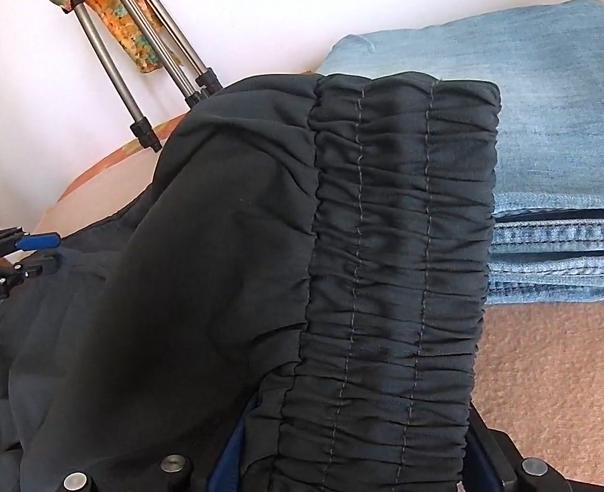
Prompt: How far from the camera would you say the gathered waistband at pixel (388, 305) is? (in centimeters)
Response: 8.6cm

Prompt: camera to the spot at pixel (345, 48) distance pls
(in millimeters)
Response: 289mm

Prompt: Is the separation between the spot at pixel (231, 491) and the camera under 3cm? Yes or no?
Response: no

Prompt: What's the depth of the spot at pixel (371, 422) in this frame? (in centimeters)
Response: 7.8cm

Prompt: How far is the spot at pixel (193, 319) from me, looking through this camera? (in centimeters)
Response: 11.9cm

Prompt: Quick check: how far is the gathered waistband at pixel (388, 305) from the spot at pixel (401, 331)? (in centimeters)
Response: 0.7cm

